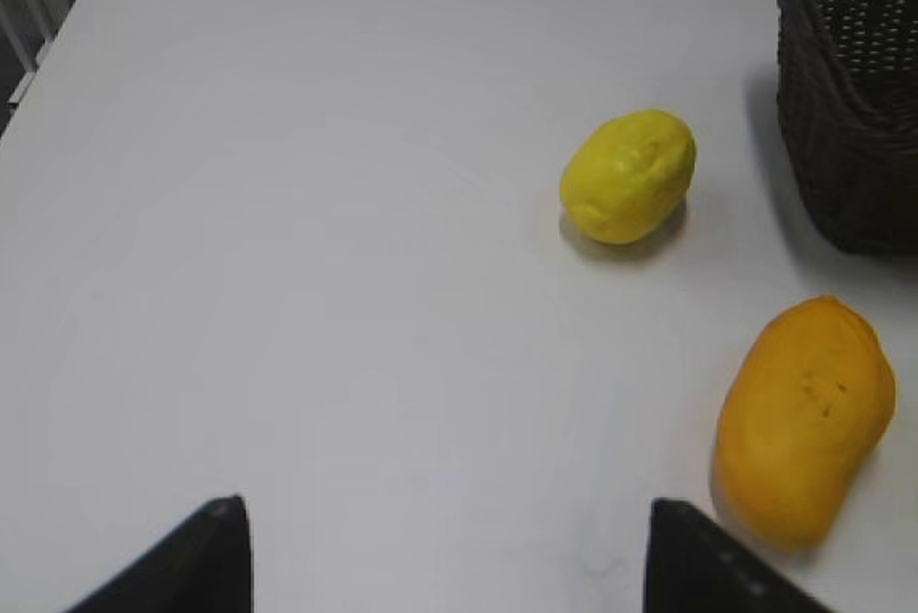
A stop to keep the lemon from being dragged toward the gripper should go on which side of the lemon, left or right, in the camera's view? Left.
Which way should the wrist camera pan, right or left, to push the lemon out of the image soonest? Left.
